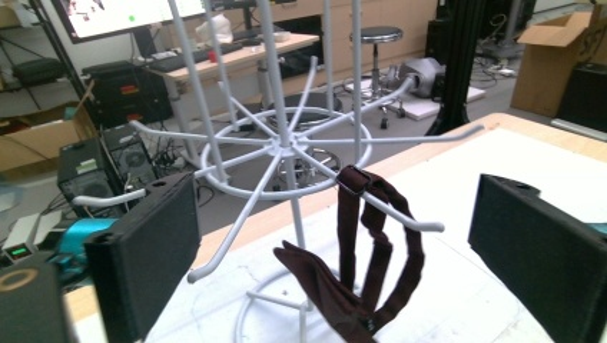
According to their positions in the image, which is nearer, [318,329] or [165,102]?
[318,329]

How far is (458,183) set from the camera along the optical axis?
1.526 ft

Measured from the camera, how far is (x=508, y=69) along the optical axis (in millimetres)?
2742

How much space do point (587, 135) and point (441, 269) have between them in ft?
6.35

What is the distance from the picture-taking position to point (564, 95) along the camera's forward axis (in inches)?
70.83

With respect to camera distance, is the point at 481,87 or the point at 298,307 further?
the point at 481,87

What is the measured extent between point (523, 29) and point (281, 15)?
98.31 inches

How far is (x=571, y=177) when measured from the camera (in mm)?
451

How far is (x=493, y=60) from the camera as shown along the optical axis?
3.00 meters

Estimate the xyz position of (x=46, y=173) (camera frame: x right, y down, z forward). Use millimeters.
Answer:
(-1729, 14, 2070)

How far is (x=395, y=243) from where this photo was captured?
38.1 centimetres

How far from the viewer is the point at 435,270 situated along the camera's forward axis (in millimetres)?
342

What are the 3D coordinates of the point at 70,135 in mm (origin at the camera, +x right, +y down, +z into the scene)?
(-1491, -234, 1972)

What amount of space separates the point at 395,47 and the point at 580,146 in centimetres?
280.9

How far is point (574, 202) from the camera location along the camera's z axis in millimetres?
408

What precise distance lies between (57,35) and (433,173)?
9.634 feet
